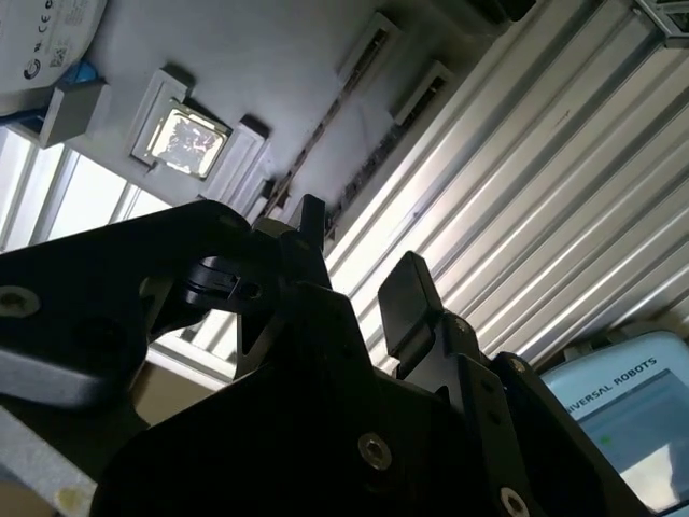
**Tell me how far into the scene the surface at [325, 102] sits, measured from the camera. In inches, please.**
9 inches or so.

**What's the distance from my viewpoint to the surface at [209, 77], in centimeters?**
The depth is 23 centimeters.

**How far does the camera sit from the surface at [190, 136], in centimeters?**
The camera is 24 centimeters from the surface at [190, 136].

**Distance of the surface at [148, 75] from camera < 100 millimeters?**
no

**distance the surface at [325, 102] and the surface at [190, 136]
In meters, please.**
approx 0.08 meters

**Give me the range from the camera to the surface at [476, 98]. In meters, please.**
Depth: 0.24 meters.

